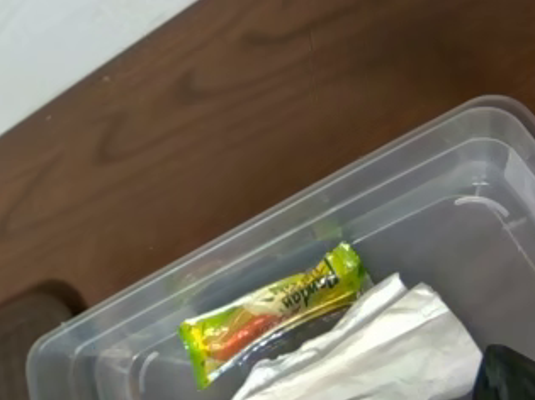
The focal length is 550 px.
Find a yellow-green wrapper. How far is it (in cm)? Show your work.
Position in the image: (315, 292)
Endpoints: (190, 356), (364, 270)
Span in pixels = √((364 − 190)² + (356 − 270)²) = 194 px
Physical span ≈ 12.9 cm
Depth = focal length × physical span / span in pixels = 550 × 12.9 / 194 = 36.6 cm
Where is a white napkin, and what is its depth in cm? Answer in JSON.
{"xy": [326, 397], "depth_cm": 33.0}
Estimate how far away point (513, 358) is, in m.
0.084
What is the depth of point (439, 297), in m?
0.320
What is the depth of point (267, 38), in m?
0.463
